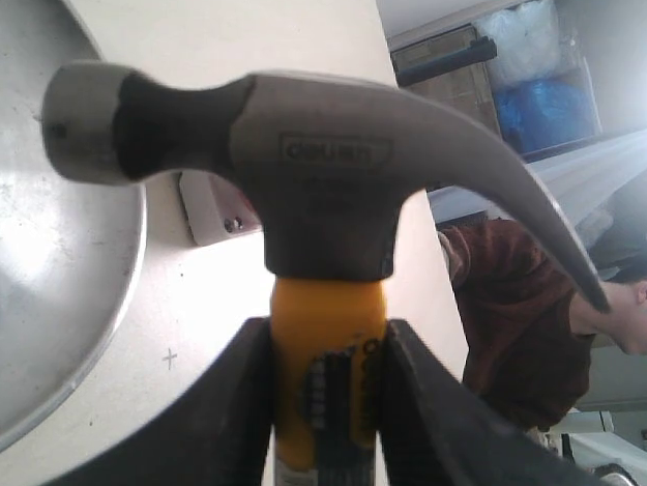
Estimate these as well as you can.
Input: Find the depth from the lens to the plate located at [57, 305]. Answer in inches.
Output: Roughly 7.7 inches.
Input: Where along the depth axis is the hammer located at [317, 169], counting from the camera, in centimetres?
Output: It's roughly 8.5 centimetres from the lens.
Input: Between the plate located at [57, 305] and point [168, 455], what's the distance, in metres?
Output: Roughly 0.151 metres in a straight line.
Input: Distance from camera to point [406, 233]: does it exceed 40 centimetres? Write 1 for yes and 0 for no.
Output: 1
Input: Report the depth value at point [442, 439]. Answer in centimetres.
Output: That's 7.1 centimetres.
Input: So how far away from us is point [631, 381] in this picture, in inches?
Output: Looks like 122.7 inches.
